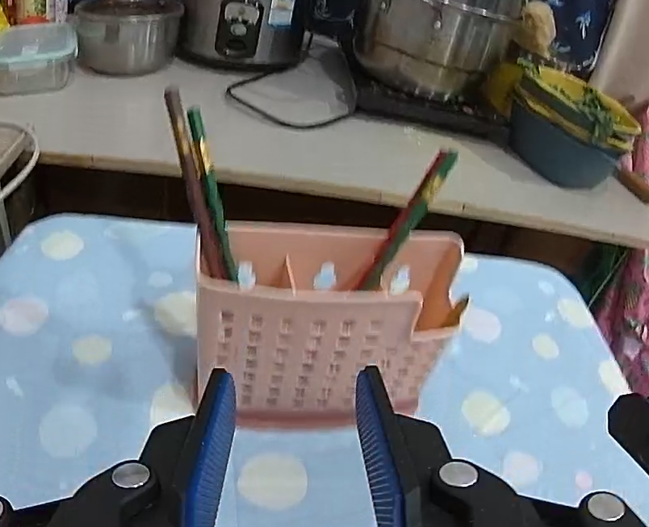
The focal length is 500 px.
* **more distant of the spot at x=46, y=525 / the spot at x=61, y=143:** the spot at x=61, y=143
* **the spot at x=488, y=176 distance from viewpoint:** 71.8 cm
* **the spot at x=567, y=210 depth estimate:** 70.3 cm
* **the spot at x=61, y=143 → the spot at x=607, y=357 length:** 71.3 cm
